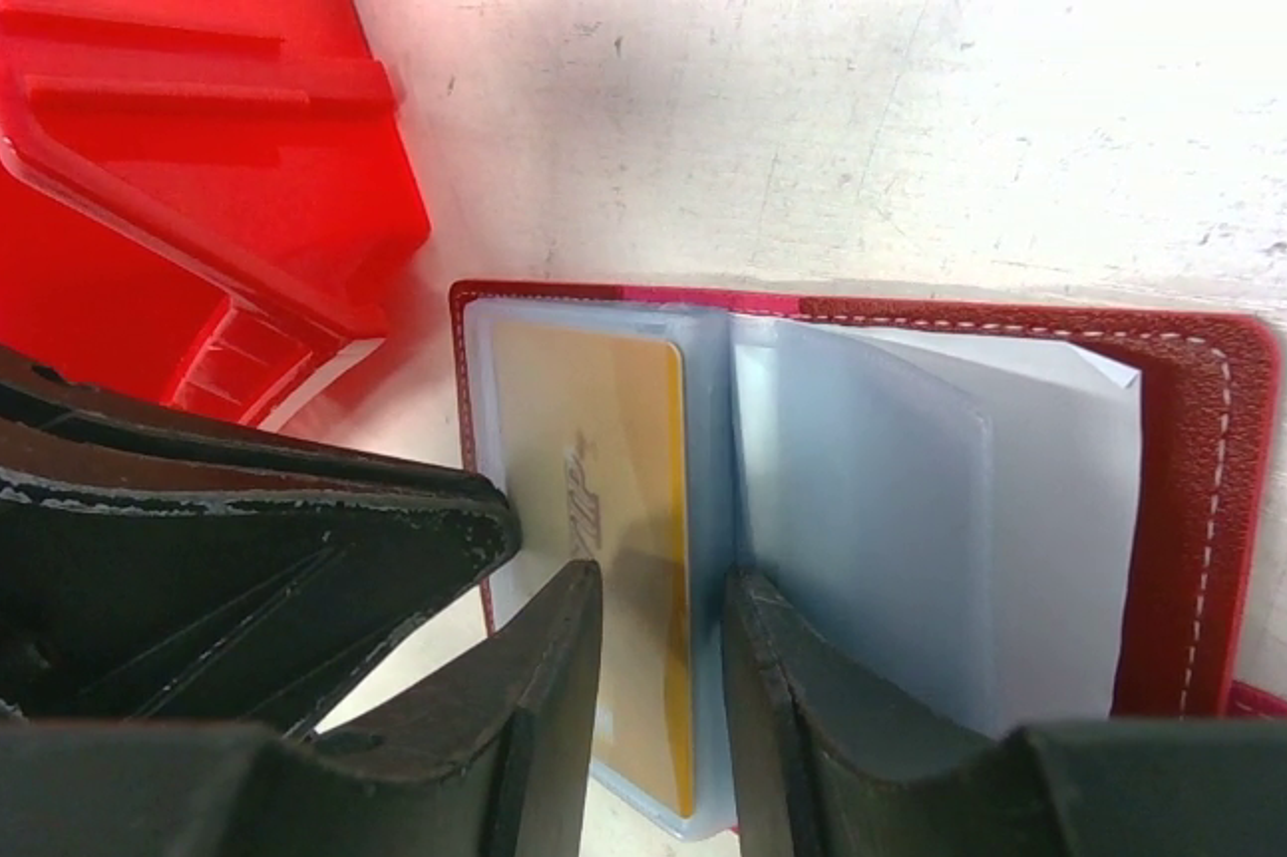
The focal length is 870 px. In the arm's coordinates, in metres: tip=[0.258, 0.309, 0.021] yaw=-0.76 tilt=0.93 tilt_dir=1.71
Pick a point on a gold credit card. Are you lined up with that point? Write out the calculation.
Gold credit card: at (587, 468)
Going straight down, the gripper lands at: (663, 580)
Error right in the picture ≈ -0.020 m
Error up in the picture ≈ 0.015 m
Picture right, in the arm's axes = (cos(yaw), sin(yaw)) = (cos(-0.76), sin(-0.76)) = (0.725, -0.689)
Picture up, in the arm's axes = (-sin(yaw), cos(yaw)) = (0.689, 0.725)
Move = error right × picture right + error up × picture up = -0.020 × (0.725, -0.689) + 0.015 × (0.689, 0.725) = (-0.004, 0.025) m
Target = tip + move = (0.258, 0.309) + (-0.004, 0.025) = (0.254, 0.334) m
Distance to move = √((-0.004)² + 0.025²) = 0.025 m
Lined up (within 0.02 m)? 0.025 ≥ 0.02, so no
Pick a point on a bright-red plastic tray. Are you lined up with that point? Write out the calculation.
Bright-red plastic tray: at (182, 162)
Going straight down, the gripper lands at: (663, 580)
Error right in the picture ≈ -0.090 m
Error up in the picture ≈ 0.069 m
Picture right, in the arm's axes = (cos(yaw), sin(yaw)) = (cos(-0.76), sin(-0.76)) = (0.725, -0.689)
Picture up, in the arm's axes = (-sin(yaw), cos(yaw)) = (0.689, 0.725)
Move = error right × picture right + error up × picture up = -0.090 × (0.725, -0.689) + 0.069 × (0.689, 0.725) = (-0.018, 0.112) m
Target = tip + move = (0.258, 0.309) + (-0.018, 0.112) = (0.240, 0.421) m
Distance to move = √((-0.018)² + 0.112²) = 0.113 m
Lined up (within 0.02 m)? 0.113 ≥ 0.02, so no
